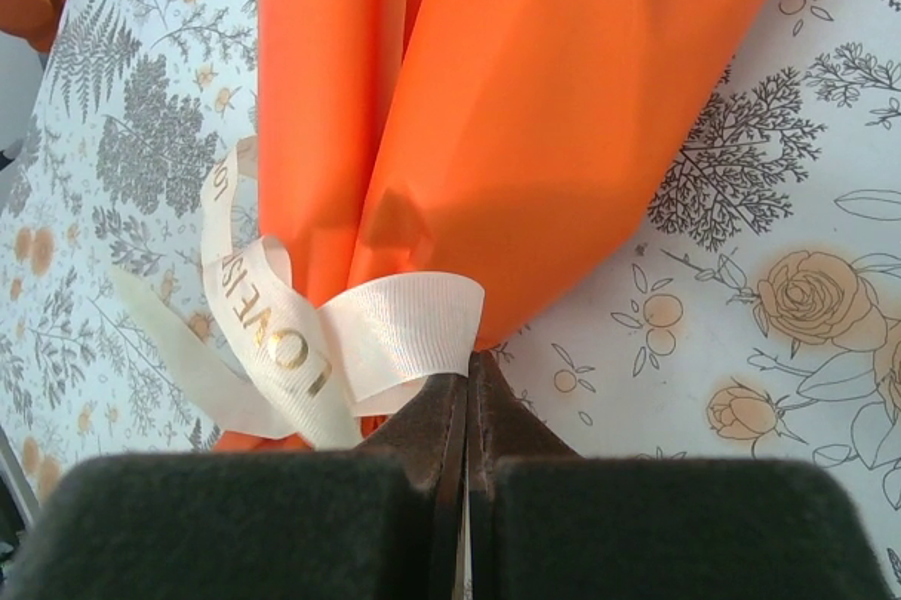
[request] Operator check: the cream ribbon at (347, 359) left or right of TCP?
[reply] left
